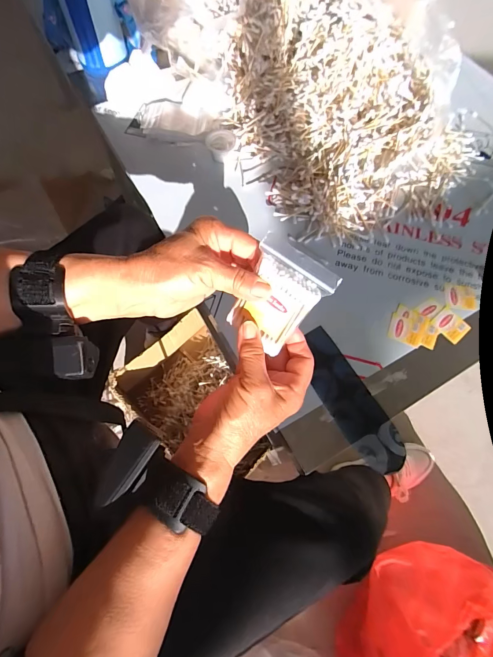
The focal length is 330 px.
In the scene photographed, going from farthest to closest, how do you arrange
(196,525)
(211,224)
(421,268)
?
(421,268)
(211,224)
(196,525)

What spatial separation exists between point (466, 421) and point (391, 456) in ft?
2.096

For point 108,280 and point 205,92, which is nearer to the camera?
point 108,280

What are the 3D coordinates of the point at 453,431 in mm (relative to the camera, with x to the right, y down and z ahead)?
(537, 268, 861)

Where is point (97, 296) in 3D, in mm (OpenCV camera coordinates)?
(-113, -24, 252)

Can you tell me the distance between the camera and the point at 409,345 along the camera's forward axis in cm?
45.0

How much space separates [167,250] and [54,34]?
0.733 meters

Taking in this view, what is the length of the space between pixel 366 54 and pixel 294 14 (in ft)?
0.520

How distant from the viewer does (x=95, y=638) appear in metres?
0.191

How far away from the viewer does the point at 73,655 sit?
0.188m

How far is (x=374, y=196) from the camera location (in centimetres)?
53.0

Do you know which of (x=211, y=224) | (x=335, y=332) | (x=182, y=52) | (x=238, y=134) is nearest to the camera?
(x=211, y=224)

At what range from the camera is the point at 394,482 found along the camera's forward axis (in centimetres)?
69.1

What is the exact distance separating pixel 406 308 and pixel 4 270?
0.461 m

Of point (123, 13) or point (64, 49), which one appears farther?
point (64, 49)

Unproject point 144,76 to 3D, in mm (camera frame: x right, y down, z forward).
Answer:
(-192, -472, 622)

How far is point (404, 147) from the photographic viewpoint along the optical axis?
0.556 m

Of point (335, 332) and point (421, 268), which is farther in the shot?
point (421, 268)

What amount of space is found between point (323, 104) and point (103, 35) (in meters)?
0.420

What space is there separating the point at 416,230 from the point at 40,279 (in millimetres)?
525

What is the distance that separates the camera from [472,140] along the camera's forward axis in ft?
1.984

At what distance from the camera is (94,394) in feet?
1.270

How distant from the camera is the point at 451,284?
49.2cm
